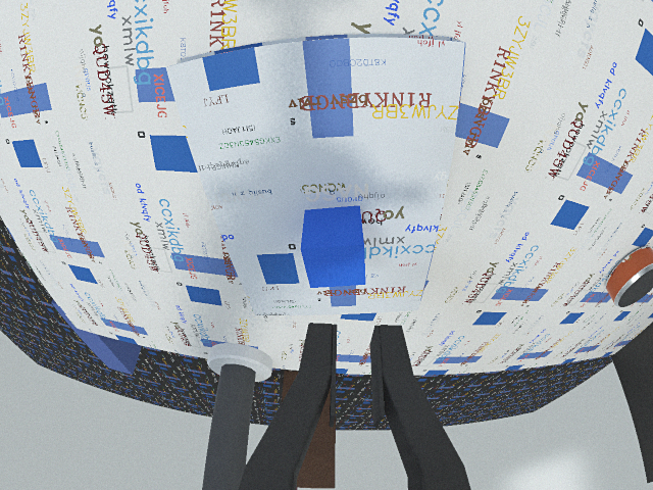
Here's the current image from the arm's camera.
the cube located at (x=334, y=247) depth estimate	17.1cm
deeper object, the book located at (x=324, y=154) vs the can located at (x=632, y=277)	the can
real distance the can located at (x=632, y=277) to the book located at (x=324, y=154)	36.8cm
depth at pixel (x=599, y=62)	12.4cm
camera proximity pixel (x=244, y=184) vs pixel (x=360, y=295)	pixel (x=244, y=184)
